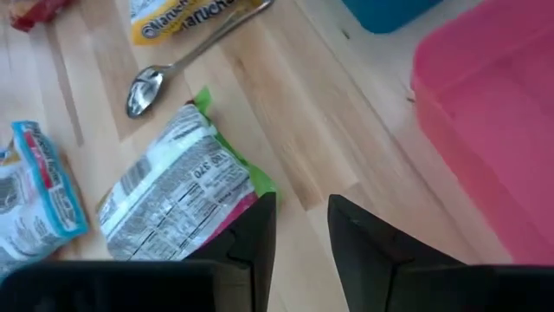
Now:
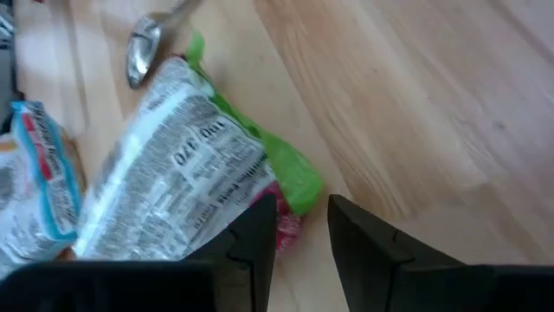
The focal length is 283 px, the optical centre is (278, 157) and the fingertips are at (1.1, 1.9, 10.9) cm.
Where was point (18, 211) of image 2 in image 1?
[25, 213]
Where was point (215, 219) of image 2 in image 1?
[215, 213]
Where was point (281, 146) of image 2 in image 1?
[259, 172]
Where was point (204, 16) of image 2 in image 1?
[195, 72]
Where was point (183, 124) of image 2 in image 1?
[201, 153]
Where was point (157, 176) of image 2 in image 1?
[180, 183]
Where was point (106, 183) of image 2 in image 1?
[136, 184]
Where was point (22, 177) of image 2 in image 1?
[26, 185]
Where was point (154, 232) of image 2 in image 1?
[175, 217]
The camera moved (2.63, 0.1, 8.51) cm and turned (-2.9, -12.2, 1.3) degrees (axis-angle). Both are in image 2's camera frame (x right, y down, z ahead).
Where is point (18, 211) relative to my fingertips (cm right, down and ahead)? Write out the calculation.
Same point in image 1: (25, 213)
Lens distortion: small
Without the rotation = (25, 213) rotated by (2.9, 12.2, -1.3) degrees = (120, 196)
Parallax in x = 120 − 18 = 102 px
Pixels from centre = 120 − 278 = -158 px
Depth = (focal length × move right − pixels from centre × move ahead) / parallax = (283 × 2.63 − (-158) × 8.51) / 102 = (744.29 − (-1344.58)) / 102 = 2088.87 / 102 = 20.5 cm
Right of the camera ≈ -19.0 cm
Down from the camera ≈ 3.9 cm
From the fingertips = (right, down, depth) − fingertips = (-19.0, 3.9, 20.5) − (1.1, 1.9, 10.9) = (-20.1, 2.0, 9.6) cm
Would closing now pinch that exact spot? no
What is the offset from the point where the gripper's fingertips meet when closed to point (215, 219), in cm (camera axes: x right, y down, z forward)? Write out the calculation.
Same point in image 1: (215, 213)
Lens distortion: small
Without the rotation = (215, 213) rotated by (2.9, 12.2, -1.3) degrees = (278, 198)
Parallax in x = 278 − 215 = 63 px
Pixels from centre = 278 − 278 = 0 px
Depth = (focal length × move right − pixels from centre × move ahead) / parallax = (283 × 2.63 − 0 × 8.51) / 63 = (744.29 − 0) / 63 = 744.29 / 63 = 11.8 cm
Right of the camera = (x − centre x) × depth / focal length = (215 − 278) × 11.8 / 283 = -2.6 cm
Down from the camera = (y − centre y) × depth / focal length = (219 − 157) × 11.8 / 283 = 2.6 cm
From the fingertips = (right, down, depth) − fingertips = (-2.6, 2.6, 11.8) − (1.1, 1.9, 10.9) = (-3.7, 0.7, 0.9) cm
Would closing now pinch that exact spot? maybe
